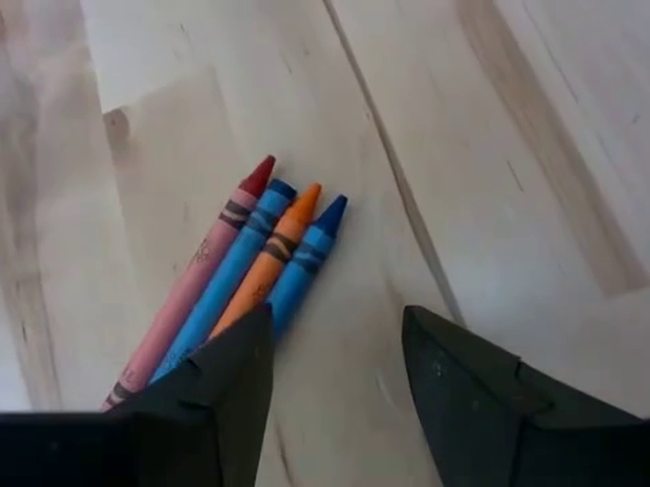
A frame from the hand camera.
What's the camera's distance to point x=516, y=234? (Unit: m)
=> 0.116m
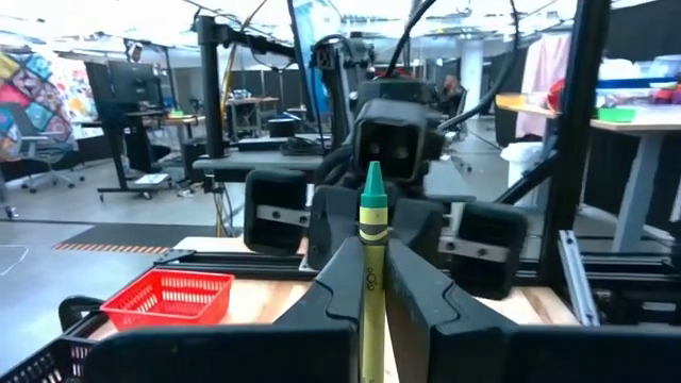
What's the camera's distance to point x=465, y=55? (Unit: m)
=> 4.891m
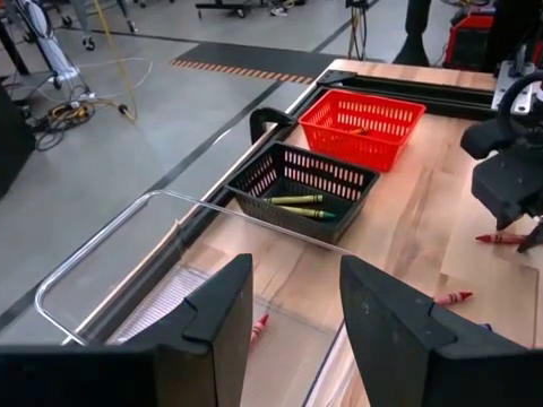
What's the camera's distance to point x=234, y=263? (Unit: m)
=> 0.097m
